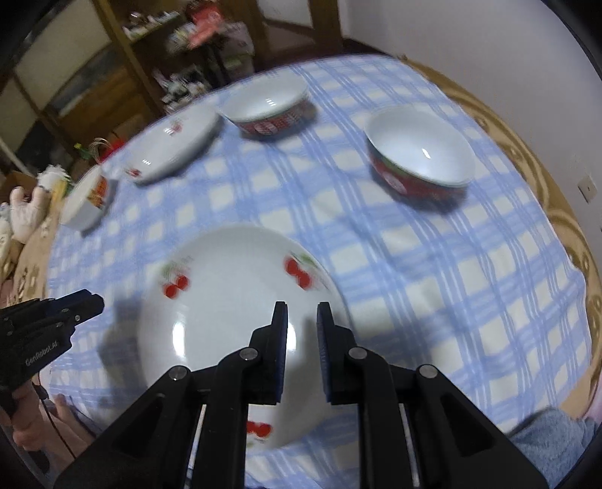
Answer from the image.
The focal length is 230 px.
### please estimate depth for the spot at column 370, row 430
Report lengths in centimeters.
4.3 centimeters

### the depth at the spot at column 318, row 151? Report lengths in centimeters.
24.6 centimeters

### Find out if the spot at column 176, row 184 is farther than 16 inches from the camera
No

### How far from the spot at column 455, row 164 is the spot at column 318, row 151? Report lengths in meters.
0.150 meters

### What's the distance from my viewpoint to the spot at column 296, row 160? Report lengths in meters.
0.226 meters

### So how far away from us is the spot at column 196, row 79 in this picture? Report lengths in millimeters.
1006 millimeters

